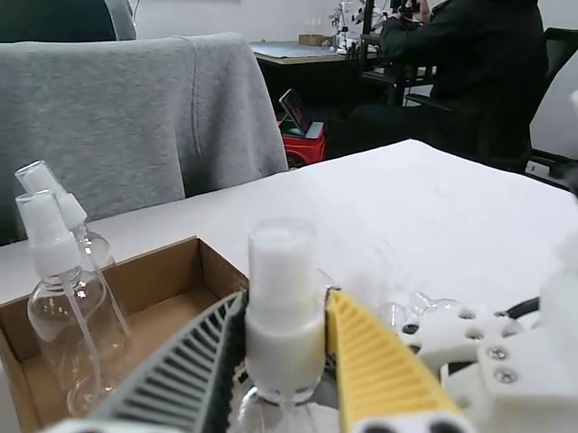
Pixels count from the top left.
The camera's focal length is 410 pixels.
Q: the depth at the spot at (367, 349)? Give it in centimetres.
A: 9.2
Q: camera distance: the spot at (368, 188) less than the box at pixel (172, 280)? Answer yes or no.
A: no
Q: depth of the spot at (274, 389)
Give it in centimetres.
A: 11.5
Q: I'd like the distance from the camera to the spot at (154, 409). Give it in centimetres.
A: 7.9
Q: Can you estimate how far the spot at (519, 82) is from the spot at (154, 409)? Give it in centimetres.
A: 155.5
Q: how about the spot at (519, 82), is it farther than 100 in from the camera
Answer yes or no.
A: no
